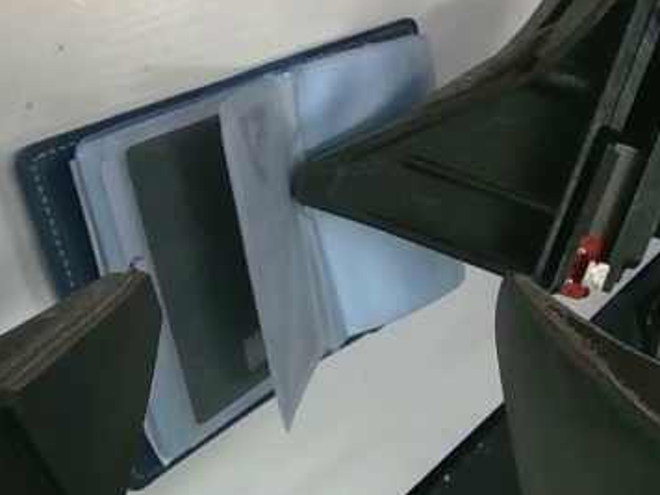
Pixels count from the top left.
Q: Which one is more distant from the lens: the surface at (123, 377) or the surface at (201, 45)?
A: The surface at (201, 45), by depth.
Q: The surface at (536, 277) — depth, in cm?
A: I'd estimate 24 cm.
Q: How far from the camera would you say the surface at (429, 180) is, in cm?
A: 24 cm from the camera.
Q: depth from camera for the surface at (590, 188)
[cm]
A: Close to 23 cm.
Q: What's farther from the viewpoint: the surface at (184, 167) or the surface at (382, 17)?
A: Looks like the surface at (382, 17).
